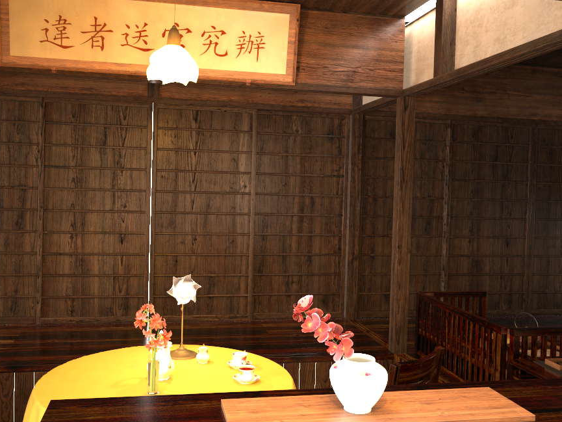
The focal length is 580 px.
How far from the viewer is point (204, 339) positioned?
4.77 m

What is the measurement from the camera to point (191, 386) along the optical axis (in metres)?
2.91

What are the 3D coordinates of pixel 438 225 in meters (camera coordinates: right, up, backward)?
(1.61, -0.15, -5.90)

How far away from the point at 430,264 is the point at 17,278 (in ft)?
12.9

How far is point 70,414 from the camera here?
5.99 ft

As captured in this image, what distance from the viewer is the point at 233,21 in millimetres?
4064

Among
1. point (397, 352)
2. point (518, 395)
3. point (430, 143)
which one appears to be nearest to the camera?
point (518, 395)

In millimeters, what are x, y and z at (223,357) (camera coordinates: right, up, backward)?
(-343, -867, -3424)

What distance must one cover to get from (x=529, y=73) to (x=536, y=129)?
22.9 inches

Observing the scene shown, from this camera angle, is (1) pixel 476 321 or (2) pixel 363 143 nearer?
(1) pixel 476 321

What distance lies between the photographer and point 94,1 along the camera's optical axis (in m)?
3.84

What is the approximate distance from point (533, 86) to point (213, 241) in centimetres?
367

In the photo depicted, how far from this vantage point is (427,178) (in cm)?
584

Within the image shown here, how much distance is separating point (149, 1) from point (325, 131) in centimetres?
225

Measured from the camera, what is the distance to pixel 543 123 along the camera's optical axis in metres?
6.03

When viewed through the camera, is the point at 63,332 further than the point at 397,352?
Yes

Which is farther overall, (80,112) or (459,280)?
(459,280)

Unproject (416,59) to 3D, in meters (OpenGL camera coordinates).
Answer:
(1.05, 1.17, -4.46)

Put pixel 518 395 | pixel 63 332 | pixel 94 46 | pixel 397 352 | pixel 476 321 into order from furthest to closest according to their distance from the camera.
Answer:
pixel 63 332, pixel 397 352, pixel 94 46, pixel 476 321, pixel 518 395

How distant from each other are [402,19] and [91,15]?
7.52 ft

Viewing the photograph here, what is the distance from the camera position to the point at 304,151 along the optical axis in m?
5.57

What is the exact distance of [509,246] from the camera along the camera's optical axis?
6038mm

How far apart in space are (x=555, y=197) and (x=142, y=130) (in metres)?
4.30
